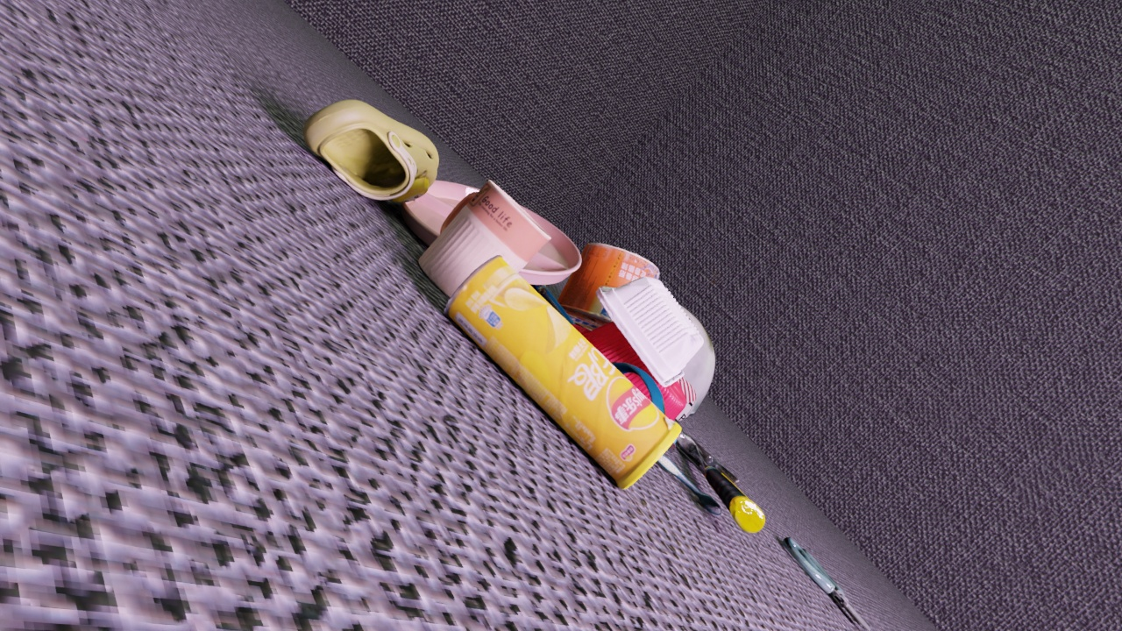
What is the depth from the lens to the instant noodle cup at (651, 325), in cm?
96.5
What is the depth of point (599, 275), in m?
1.154
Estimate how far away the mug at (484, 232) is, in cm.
79.3
